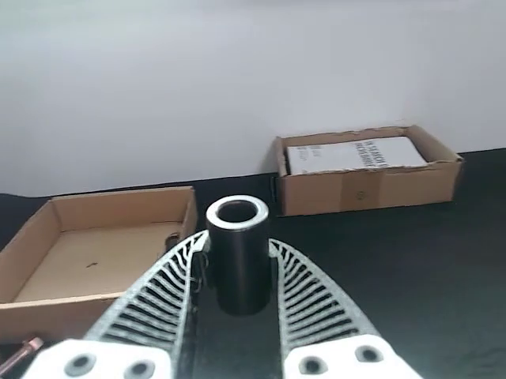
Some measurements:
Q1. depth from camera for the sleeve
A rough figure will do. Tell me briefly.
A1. Close to 5 in.

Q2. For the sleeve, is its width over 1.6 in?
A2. no

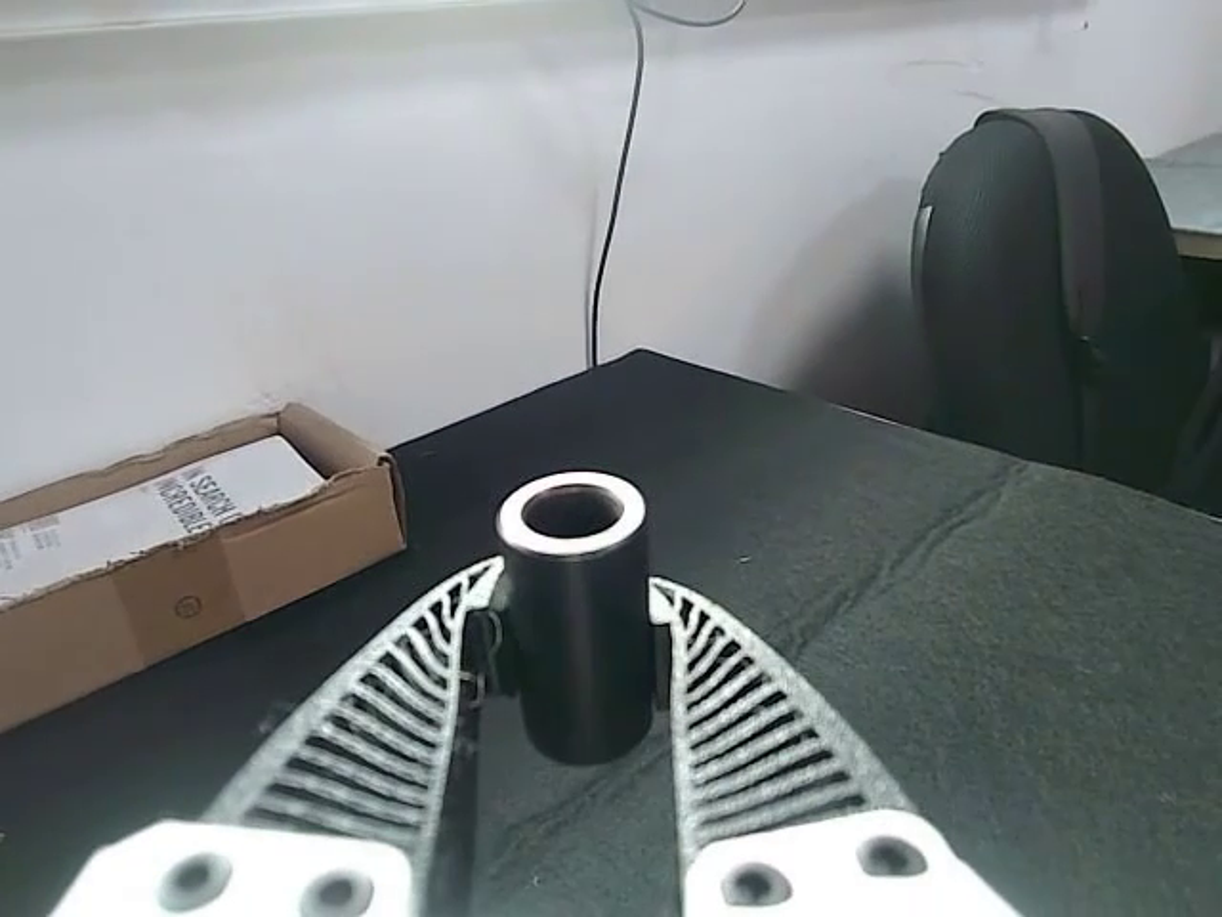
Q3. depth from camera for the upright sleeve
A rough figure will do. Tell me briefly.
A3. Close to 5 in.

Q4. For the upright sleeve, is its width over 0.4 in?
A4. yes

